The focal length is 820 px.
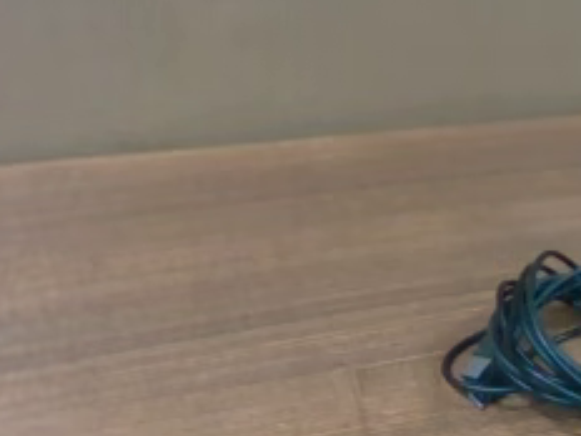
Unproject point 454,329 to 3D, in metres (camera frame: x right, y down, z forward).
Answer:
(0.084, 0.057, 0.409)

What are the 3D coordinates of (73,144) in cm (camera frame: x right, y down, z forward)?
(-15.5, -5.4, 62.6)

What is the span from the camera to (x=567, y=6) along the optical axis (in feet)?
2.00

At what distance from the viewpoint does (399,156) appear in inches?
23.28

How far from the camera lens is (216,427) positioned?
0.36m

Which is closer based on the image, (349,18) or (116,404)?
(116,404)

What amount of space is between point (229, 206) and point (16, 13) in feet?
0.65

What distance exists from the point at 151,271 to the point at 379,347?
148mm

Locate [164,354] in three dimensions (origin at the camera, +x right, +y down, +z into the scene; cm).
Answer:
(-6.0, 6.7, 40.9)

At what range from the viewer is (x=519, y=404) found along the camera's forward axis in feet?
1.17

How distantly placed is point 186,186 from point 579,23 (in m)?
0.33

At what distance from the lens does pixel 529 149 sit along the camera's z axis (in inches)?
23.34

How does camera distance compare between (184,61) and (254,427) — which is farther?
(184,61)

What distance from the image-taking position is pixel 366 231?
502 millimetres

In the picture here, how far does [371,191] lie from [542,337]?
217mm

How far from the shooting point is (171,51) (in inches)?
23.63

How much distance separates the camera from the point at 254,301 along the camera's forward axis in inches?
17.43

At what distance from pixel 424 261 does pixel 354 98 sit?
20.4cm

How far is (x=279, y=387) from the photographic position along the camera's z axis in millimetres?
381

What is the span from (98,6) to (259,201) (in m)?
0.18
